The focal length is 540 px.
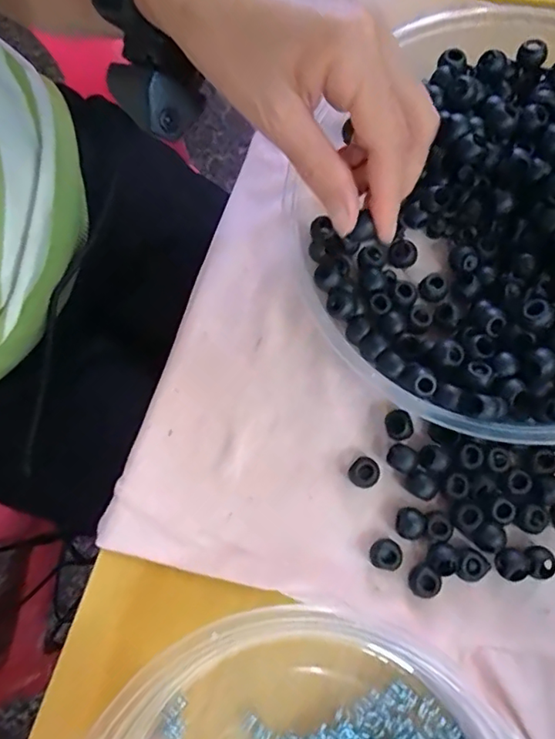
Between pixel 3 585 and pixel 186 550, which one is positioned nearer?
pixel 186 550

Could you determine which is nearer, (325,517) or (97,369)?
(325,517)

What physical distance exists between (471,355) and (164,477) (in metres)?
0.17

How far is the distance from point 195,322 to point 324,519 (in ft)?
0.42

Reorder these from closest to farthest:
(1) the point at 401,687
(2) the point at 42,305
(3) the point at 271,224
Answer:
(1) the point at 401,687
(3) the point at 271,224
(2) the point at 42,305

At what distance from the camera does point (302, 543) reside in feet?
0.89

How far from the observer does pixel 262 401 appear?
289mm

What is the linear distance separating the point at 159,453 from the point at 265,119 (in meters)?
0.17

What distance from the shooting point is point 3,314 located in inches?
14.22

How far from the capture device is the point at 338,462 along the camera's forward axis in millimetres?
283

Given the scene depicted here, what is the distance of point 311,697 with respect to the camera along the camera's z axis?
10.29 inches

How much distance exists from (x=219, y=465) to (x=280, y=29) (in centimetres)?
20.2

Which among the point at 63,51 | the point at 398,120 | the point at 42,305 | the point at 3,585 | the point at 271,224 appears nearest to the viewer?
the point at 398,120

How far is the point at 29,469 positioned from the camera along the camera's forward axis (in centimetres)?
41.6

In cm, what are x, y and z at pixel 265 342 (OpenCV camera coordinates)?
(-0.7, -1.5, 29.6)

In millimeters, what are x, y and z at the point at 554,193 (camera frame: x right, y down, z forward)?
(140, -89, 273)

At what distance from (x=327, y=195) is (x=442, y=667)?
0.747 feet

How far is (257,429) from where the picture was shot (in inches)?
11.29

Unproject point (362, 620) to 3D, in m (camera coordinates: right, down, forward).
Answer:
(0.041, 0.122, 0.263)

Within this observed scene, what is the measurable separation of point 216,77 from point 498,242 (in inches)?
6.60

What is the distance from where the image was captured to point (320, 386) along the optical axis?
0.29m

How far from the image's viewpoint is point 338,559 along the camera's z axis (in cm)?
27.0
